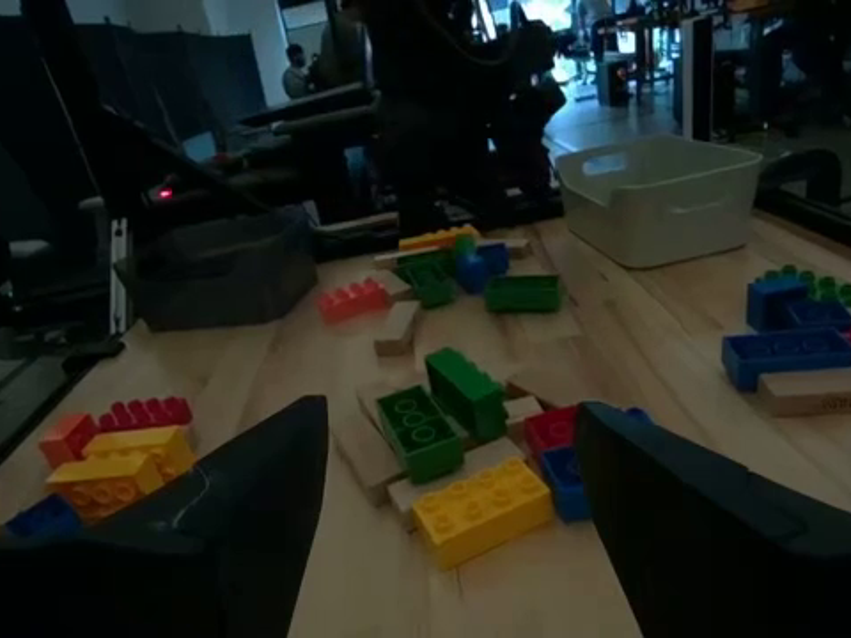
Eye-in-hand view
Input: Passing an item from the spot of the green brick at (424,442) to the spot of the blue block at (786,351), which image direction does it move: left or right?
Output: Right
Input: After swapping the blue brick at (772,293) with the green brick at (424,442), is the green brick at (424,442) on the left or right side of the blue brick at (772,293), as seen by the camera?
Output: Right
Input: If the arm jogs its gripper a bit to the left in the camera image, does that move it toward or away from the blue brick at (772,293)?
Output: Away from
